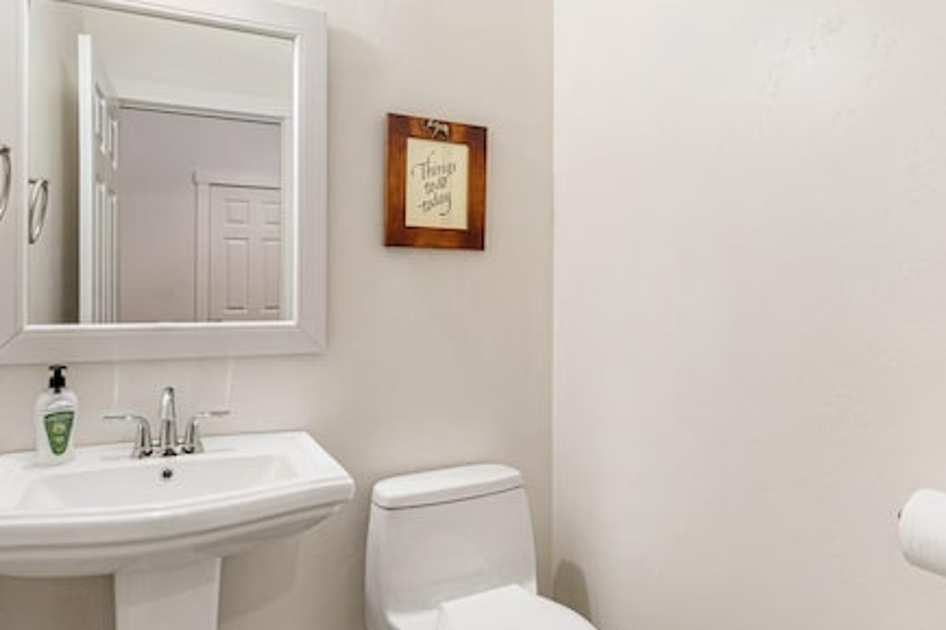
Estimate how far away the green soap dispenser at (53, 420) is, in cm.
128.1
